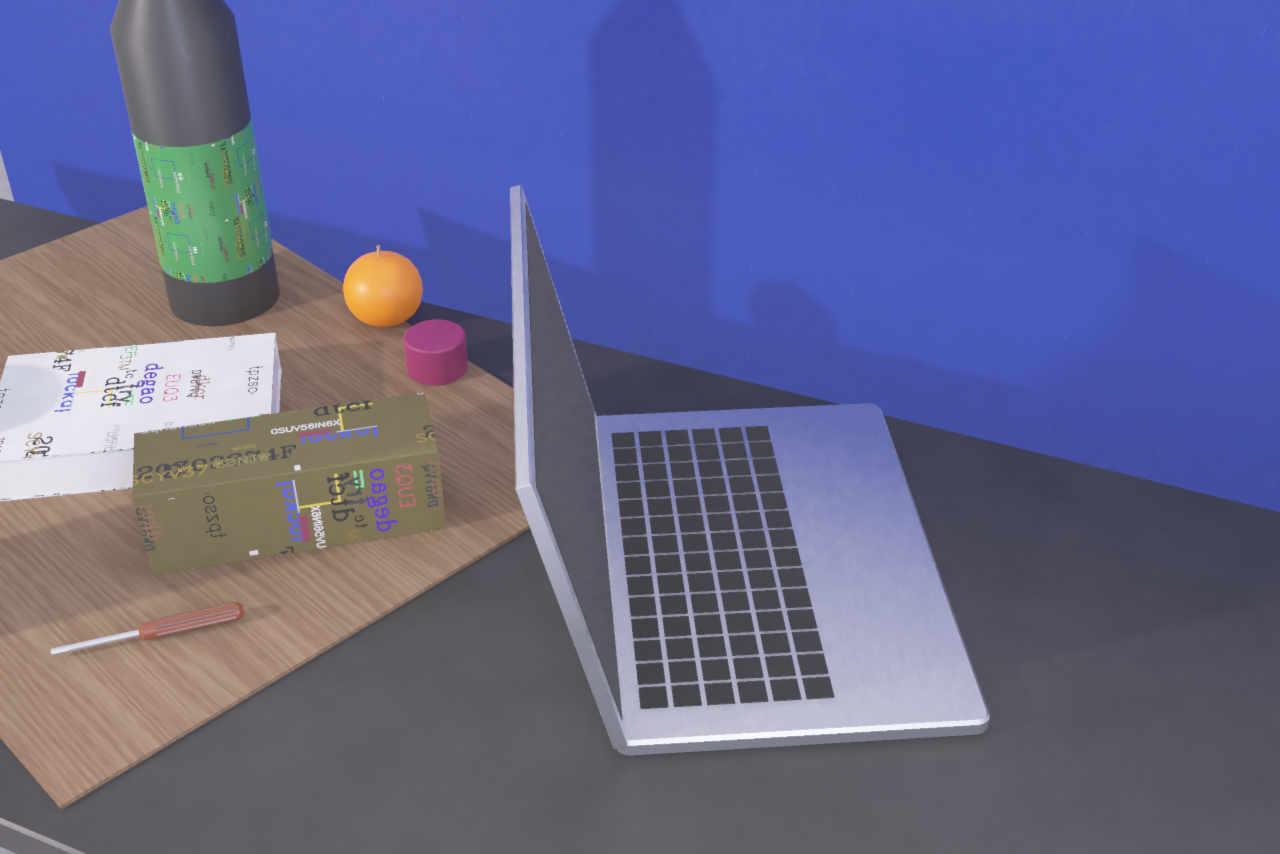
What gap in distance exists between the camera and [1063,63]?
1209mm

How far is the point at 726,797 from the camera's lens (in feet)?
2.695

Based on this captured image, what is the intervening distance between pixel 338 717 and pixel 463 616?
0.105 m

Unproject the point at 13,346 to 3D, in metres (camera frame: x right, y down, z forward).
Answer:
(-0.487, -0.063, 1.178)

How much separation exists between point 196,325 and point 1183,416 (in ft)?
2.772

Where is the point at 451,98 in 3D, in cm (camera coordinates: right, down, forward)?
(-18.4, -32.0, 147.6)

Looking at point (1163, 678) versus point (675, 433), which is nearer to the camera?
point (1163, 678)

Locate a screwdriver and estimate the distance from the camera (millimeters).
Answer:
(169, 626), 911 millimeters

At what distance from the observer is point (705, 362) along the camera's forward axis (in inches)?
60.01

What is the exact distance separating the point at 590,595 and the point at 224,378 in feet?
1.278

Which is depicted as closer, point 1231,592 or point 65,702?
point 65,702

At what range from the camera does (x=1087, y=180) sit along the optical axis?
1254mm

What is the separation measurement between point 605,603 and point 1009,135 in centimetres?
60.6

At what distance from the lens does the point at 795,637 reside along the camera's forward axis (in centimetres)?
90.2

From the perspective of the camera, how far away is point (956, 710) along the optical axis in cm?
85.6

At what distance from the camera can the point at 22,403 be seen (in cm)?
105.7

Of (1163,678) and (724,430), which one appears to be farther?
(724,430)

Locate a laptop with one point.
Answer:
(730, 559)

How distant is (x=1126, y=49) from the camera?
3.880 ft
